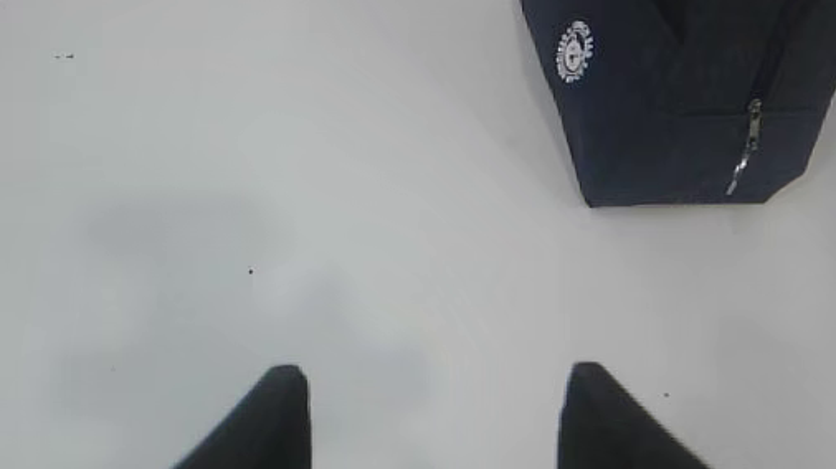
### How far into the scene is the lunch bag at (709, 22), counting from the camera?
Roughly 336 mm

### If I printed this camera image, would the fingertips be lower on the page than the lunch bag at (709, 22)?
Yes

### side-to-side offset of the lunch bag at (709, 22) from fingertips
Right: 115 mm

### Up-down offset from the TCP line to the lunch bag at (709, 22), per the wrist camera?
Up: 23 mm

